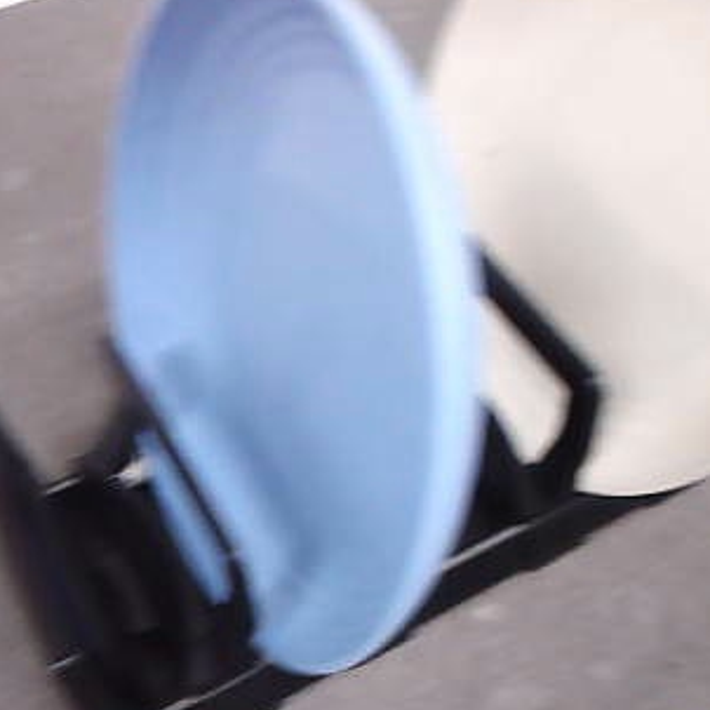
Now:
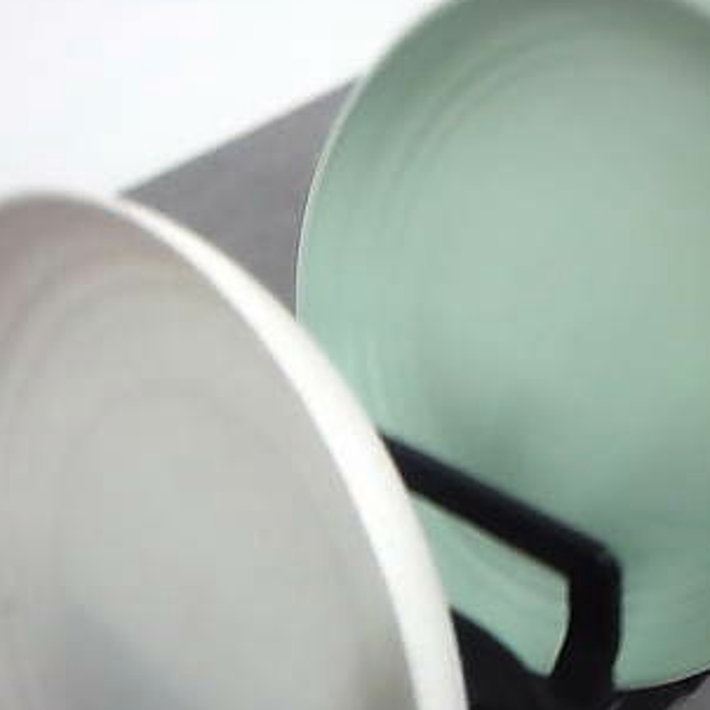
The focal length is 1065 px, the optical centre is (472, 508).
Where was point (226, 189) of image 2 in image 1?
out of view
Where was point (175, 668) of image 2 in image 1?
[621, 211]
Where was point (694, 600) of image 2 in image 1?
out of view
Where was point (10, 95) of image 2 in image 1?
out of view
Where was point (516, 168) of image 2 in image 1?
out of view
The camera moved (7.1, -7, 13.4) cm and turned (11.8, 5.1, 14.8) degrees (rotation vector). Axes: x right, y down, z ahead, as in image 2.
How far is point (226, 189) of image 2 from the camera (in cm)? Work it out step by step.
Match in image 1: out of view, so can't triangulate
Depth ≈ 63.6 cm
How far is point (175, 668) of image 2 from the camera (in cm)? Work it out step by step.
Match in image 1: (621, 211)
Lens distortion: small
With the camera's turn undone = (621, 211) rotated by (-11.8, -5.1, -14.8) degrees = (473, 422)
Disparity in x = 473 − 175 = 298 px
Pixels from centre = 473 − 472 = 1 px
Depth = (focal length × move right − pixels from centre × move ahead) ÷ disparity = (1065 × 7.1 − 1 × 13.4) ÷ 298 = (7561.5 − 13.4) ÷ 298 = 7548.1 ÷ 298 = 25.3 cm
